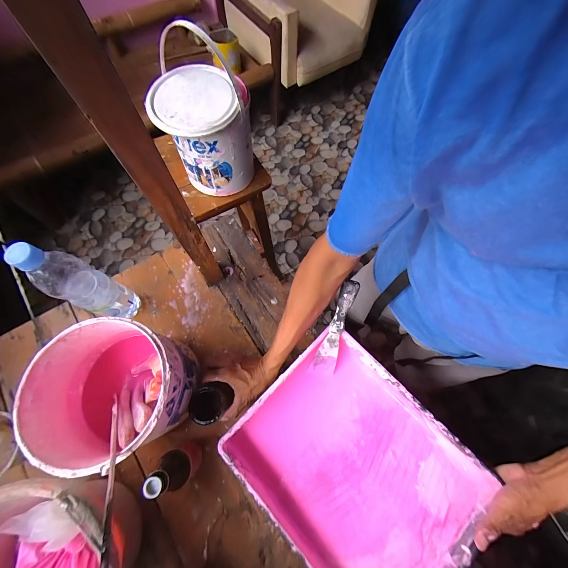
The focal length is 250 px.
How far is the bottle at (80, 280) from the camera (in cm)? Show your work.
Opposite edges: (4, 251), (140, 307)
Real size ≈ 24.5 cm
Size in the image = √((140 − 4)² + (307 − 251)²) = 147 px
Distance from the camera = focal length × real size ÷ size in the image = 250 × 24.5 ÷ 147 = 41.7 cm
